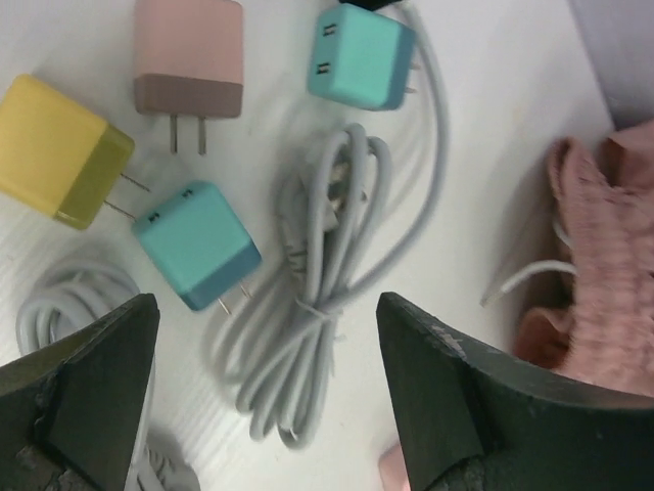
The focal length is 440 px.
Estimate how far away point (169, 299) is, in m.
0.214
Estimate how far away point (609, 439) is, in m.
0.049
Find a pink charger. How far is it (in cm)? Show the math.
Pixel: (188, 57)
Edge pixels: (134, 77), (242, 77)
Size in pixels = 242 - 134 = 108 px
Actual size ≈ 4.2 cm
Depth = focal length × actual size / size in pixels = 440 × 4.2 / 108 = 17.1 cm
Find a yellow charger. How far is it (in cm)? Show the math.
Pixel: (47, 151)
Edge pixels: (21, 202), (80, 104)
Size in pixels = √((80 - 21)² + (202 - 104)²) = 114 px
Actual size ≈ 4.0 cm
Depth = focal length × actual size / size in pixels = 440 × 4.0 / 114 = 15.4 cm
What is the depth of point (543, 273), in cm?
37.0
